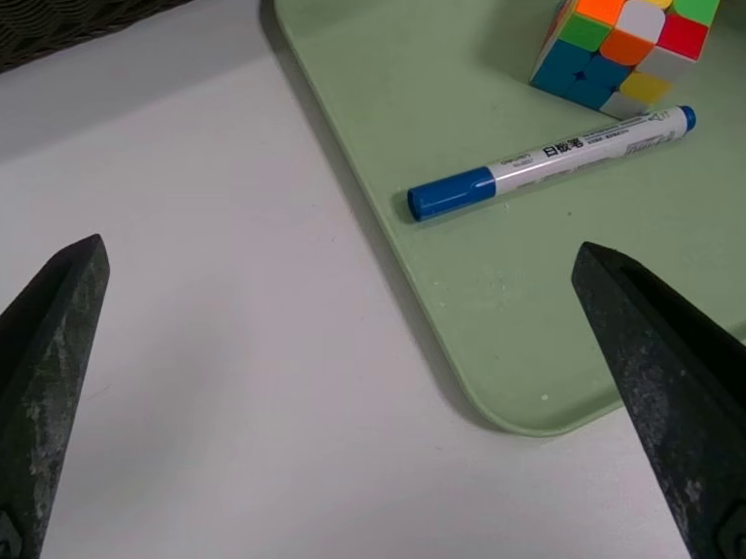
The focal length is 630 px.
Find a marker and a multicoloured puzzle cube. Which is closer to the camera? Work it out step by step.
Marker: at (665, 125), depth ~ 29.4 cm
Multicoloured puzzle cube: at (639, 3), depth ~ 26.5 cm
Comparison: 26.5 < 29.4
Closer: multicoloured puzzle cube
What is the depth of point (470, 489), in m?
0.27
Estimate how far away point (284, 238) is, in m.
0.30
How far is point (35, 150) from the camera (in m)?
0.31
